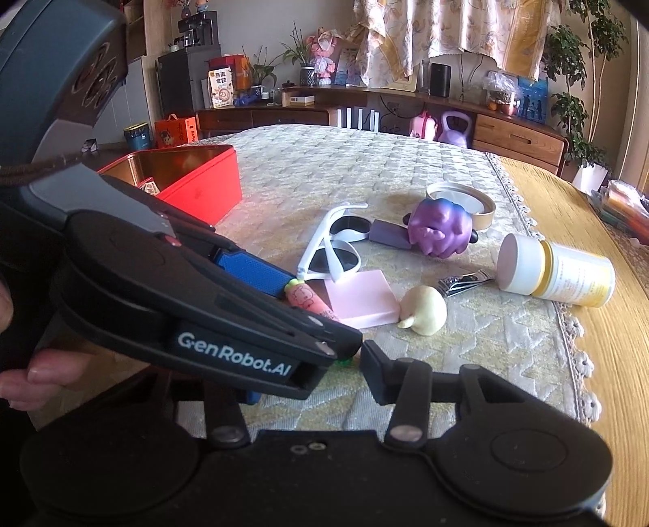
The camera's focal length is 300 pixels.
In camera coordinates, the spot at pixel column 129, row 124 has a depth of two hundred forty-four centimetres.
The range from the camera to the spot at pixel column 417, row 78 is one hundred forty-six centimetres.
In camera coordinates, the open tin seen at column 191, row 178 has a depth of twenty-three centimetres.
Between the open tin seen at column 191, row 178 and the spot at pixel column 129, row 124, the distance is three hundred thirty centimetres.
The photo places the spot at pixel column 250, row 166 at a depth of forty-two centimetres.
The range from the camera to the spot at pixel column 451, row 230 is twenty-one centimetres.
